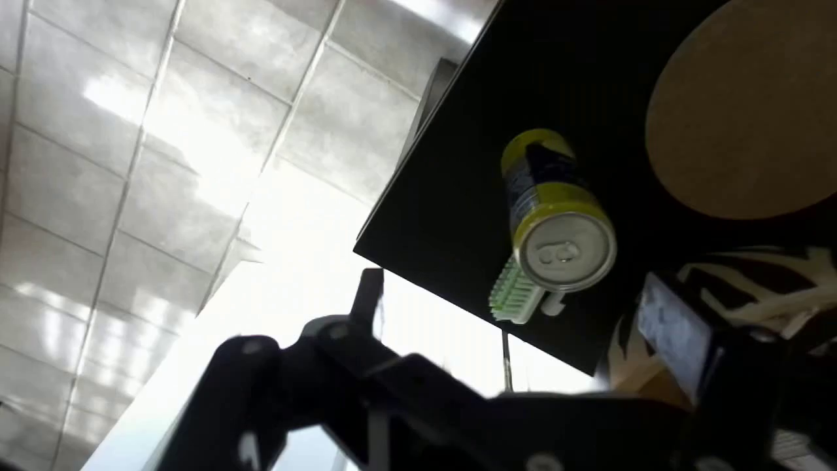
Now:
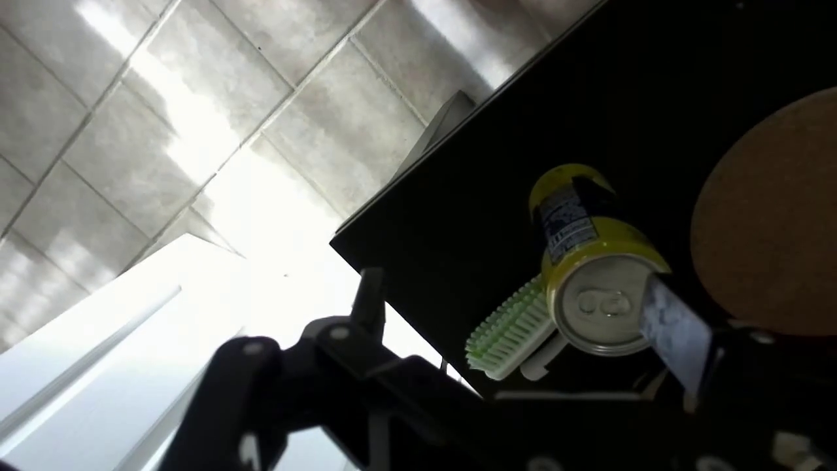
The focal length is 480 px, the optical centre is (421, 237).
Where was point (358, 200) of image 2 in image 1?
[378, 189]
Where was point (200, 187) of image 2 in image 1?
[239, 218]
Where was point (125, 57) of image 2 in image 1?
[139, 124]
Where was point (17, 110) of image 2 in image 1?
[68, 198]
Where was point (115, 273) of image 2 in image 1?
[194, 312]
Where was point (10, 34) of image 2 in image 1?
[40, 135]
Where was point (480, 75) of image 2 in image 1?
[457, 37]
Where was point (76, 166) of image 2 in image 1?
[131, 231]
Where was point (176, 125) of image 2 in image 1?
[201, 169]
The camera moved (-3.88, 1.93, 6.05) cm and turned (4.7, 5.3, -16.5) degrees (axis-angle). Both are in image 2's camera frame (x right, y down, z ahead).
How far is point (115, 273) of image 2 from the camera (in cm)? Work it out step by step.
In image 1: (194, 312)
Lens distortion: small
With the camera's turn undone = (194, 312) rotated by (-4.7, -5.3, 16.5) degrees = (116, 278)
Parallax in y = 278 - 273 = 5 px, too small to triangulate
Depth: about 133.7 cm
